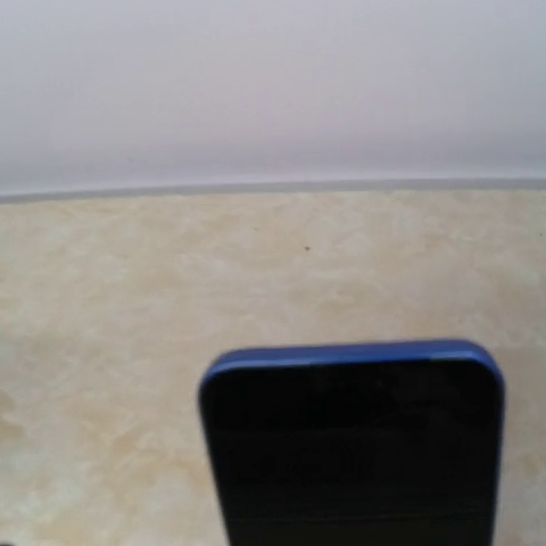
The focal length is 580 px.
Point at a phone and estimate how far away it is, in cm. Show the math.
Position in the image: (344, 444)
Endpoints: (207, 443), (501, 443)
Size in pixels = 501 - 207 = 294 px
Actual size ≈ 6.9 cm
Depth = focal length × actual size / size in pixels = 580 × 6.9 / 294 = 13.6 cm
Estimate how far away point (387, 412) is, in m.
0.13
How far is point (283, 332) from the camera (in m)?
0.35
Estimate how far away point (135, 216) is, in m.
0.45
